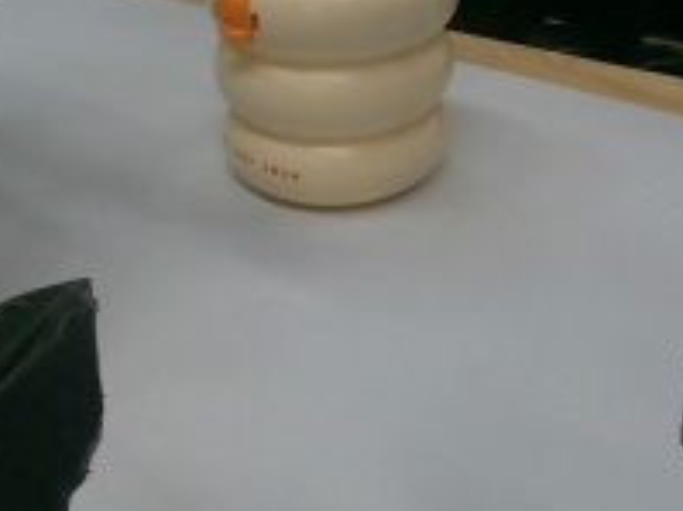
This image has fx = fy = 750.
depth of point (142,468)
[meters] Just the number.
0.214
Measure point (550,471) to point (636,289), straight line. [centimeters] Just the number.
9.5
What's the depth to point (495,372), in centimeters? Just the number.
24.3
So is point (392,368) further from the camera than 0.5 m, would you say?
No
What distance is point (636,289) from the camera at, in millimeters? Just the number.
276
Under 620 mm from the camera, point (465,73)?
Yes
